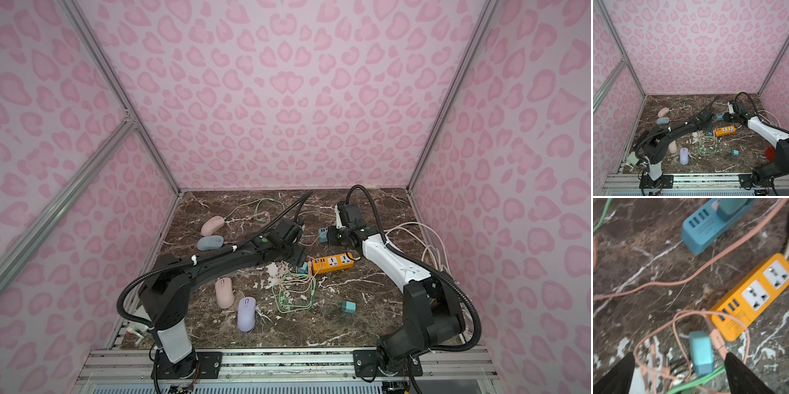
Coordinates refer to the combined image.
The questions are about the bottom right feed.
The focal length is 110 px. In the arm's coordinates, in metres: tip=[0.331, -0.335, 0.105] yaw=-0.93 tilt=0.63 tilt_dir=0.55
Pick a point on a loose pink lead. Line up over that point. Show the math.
Loose pink lead: pixel (673, 327)
Where the gripper would land: (676, 336)
Error right in the image ≈ -0.005 m
Error up in the image ≈ 0.014 m
Image right, in the arm's axes = (cos(yaw), sin(yaw)) = (cos(-0.93), sin(-0.93)) = (0.598, -0.802)
Image up, in the arm's axes = (-sin(yaw), cos(yaw)) = (0.802, 0.598)
Move = error right × image right + error up × image up = -0.005 × (0.598, -0.802) + 0.014 × (0.802, 0.598) = (0.008, 0.012) m
Goal = tip + move = (0.331, -0.335) + (0.008, 0.012) = (0.339, -0.323) m
Distance to move = √(0.008² + 0.012²) = 0.014 m
Lined up before the move (within 0.02 m)? 0.014 < 0.02, so yes
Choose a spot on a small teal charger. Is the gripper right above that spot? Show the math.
Small teal charger: pixel (701, 352)
Where the gripper would land: (676, 336)
Error right in the image ≈ 0.032 m
Error up in the image ≈ -0.014 m
Image right, in the arm's axes = (cos(yaw), sin(yaw)) = (cos(-0.93), sin(-0.93)) = (0.598, -0.802)
Image up, in the arm's axes = (-sin(yaw), cos(yaw)) = (0.802, 0.598)
Move = error right × image right + error up × image up = 0.032 × (0.598, -0.802) + (-0.014) × (0.802, 0.598) = (0.008, -0.034) m
Goal = tip + move = (0.331, -0.335) + (0.008, -0.034) = (0.339, -0.369) m
Distance to move = √(0.008² + (-0.034)²) = 0.035 m
Lined up (within 0.02 m)? 0.035 ≥ 0.02, so no
